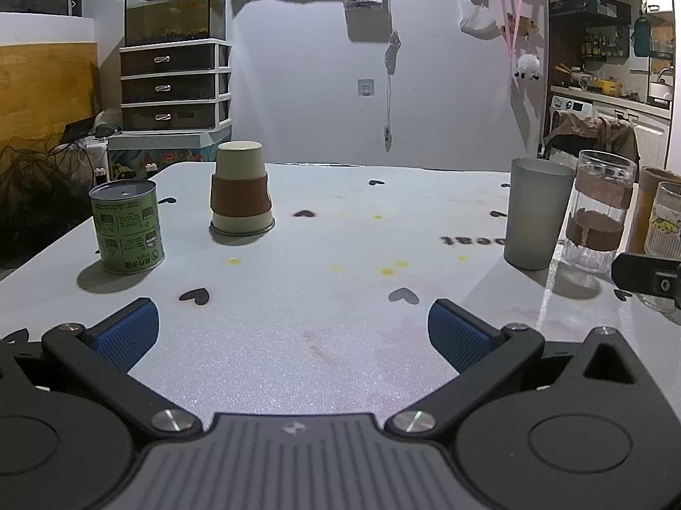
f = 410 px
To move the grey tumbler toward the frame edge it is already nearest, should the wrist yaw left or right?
left

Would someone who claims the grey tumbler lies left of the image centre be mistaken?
yes

